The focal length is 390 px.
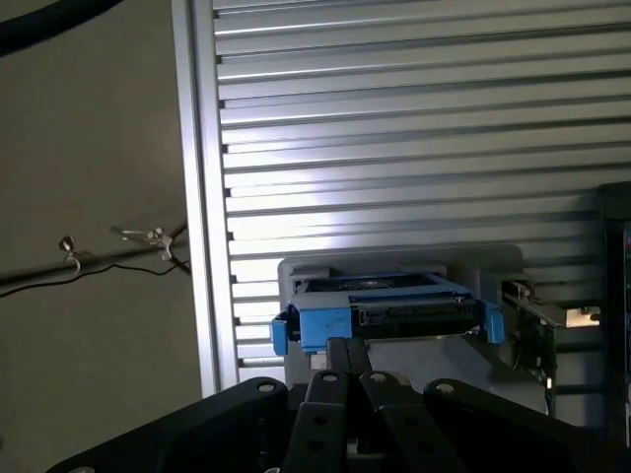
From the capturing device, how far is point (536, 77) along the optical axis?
338 mm

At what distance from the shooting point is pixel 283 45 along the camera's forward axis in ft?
1.15

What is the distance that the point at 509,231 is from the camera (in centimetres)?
34.8

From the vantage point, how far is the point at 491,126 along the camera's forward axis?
13.51 inches

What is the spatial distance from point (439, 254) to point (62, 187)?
137.0 cm

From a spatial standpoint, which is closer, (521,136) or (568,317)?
(568,317)

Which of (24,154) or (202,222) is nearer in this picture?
(202,222)

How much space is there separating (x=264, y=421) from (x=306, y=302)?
12.1cm

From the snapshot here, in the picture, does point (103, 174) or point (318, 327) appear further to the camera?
point (103, 174)

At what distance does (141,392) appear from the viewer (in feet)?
4.24

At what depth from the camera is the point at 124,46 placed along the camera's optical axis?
126.0 centimetres

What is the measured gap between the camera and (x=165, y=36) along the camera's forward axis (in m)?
1.25

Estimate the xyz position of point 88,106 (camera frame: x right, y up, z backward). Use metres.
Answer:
(-0.757, 0.447, -1.280)

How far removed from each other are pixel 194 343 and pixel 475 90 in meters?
1.17

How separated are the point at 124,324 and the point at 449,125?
126.4cm

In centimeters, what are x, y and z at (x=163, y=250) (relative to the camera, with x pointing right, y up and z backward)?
(-33.7, -2.2, -85.7)

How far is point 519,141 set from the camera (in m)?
0.34

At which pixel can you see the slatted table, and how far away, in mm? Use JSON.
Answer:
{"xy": [413, 213], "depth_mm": 351}
